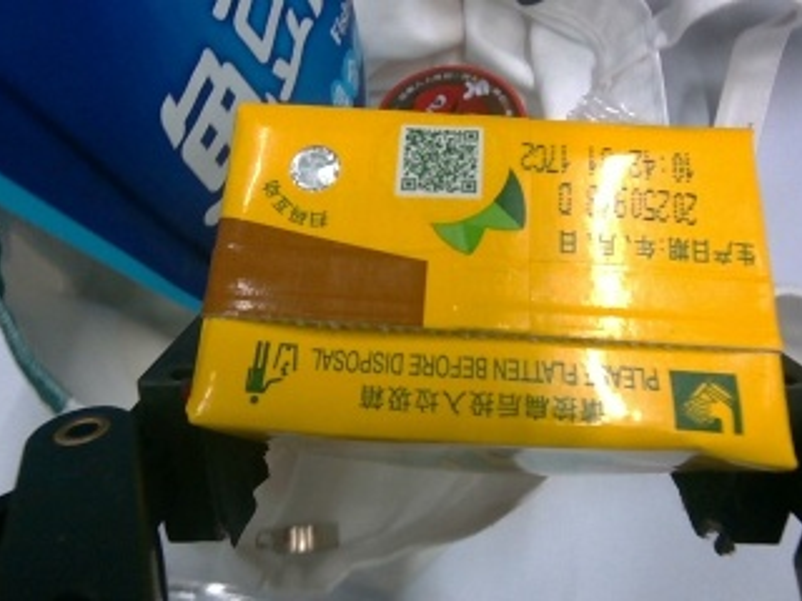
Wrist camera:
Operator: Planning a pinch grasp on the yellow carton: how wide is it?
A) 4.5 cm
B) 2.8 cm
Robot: A) 4.5 cm
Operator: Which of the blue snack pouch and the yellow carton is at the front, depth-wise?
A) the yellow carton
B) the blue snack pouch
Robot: A) the yellow carton
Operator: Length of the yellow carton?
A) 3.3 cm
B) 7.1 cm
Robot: B) 7.1 cm
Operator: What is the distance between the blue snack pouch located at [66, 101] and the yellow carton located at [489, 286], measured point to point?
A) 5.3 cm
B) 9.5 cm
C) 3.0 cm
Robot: B) 9.5 cm
